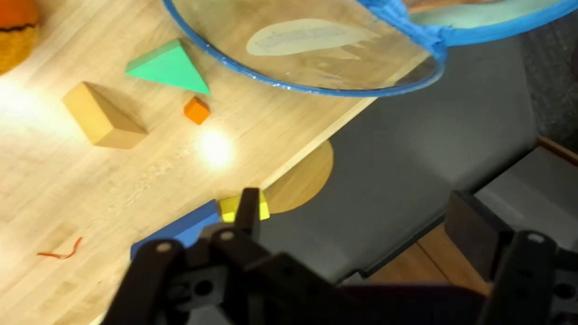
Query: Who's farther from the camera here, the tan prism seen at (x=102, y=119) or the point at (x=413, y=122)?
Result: point at (x=413, y=122)
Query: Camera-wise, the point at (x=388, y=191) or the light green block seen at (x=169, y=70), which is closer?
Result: light green block seen at (x=169, y=70)
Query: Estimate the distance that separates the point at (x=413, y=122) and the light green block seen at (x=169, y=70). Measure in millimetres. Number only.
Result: 1901
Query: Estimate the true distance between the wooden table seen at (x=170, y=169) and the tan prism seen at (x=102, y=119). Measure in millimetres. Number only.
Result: 139
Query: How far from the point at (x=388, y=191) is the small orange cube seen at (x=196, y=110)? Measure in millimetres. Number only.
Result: 2070
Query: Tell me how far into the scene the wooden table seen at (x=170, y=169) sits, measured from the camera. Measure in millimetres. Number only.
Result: 531
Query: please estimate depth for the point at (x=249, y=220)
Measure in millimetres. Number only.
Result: 127
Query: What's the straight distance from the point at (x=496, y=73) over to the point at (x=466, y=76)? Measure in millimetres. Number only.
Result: 228
